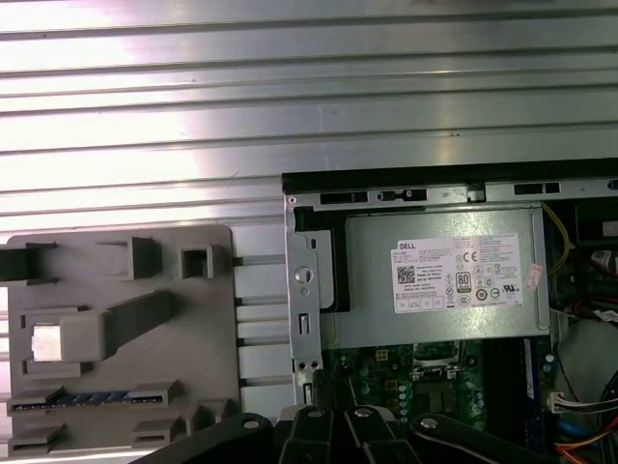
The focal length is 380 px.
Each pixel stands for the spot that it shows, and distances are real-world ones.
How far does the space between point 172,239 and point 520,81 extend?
390 mm

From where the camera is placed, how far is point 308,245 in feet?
0.694

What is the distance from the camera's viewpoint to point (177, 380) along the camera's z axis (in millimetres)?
370

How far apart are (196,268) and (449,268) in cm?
23.0

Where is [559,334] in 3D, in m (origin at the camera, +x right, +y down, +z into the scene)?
(0.249, 0.096, 0.374)

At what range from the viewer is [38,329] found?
0.354 metres

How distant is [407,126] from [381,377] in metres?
0.249

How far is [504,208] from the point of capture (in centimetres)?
22.6

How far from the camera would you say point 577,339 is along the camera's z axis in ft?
1.247

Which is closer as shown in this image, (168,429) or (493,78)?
(168,429)

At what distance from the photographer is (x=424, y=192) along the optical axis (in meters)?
0.216

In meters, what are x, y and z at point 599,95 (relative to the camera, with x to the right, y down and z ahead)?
(0.303, -0.147, 0.393)

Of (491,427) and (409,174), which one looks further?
(491,427)

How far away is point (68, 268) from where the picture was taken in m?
0.372

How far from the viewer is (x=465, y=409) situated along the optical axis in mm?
363

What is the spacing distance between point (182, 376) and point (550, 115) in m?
0.457

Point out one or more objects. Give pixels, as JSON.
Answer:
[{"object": "cpu", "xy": [53, 342]}]

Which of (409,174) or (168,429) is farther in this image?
(168,429)
